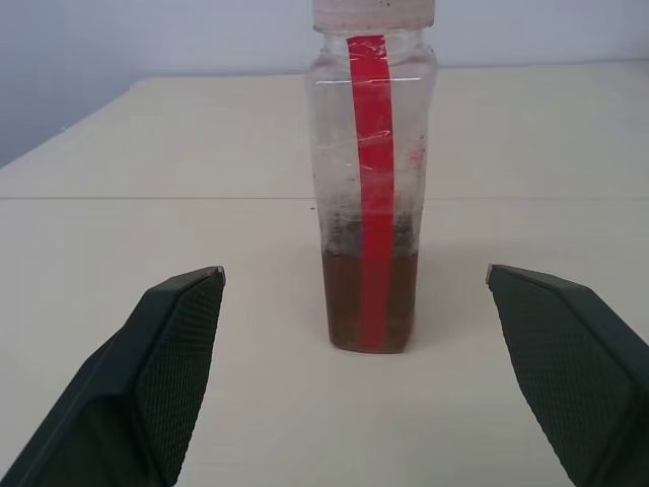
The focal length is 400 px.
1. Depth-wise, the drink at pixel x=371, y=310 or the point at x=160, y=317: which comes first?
point at x=160, y=317
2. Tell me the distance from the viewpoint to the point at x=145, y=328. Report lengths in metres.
0.067
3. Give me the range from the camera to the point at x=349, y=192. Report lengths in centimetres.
15.7
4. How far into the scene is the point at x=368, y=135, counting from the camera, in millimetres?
142
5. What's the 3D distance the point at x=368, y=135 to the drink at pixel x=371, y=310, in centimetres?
8.0
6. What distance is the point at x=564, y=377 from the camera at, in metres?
0.072
